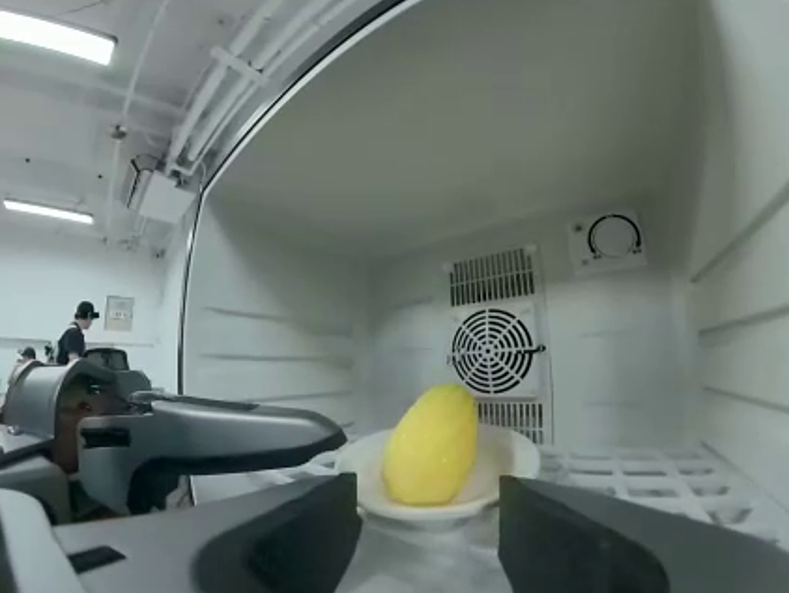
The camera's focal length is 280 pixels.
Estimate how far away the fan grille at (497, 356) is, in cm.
27.0
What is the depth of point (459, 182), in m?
0.21
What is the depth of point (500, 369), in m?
0.26
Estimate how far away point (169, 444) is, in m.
0.07
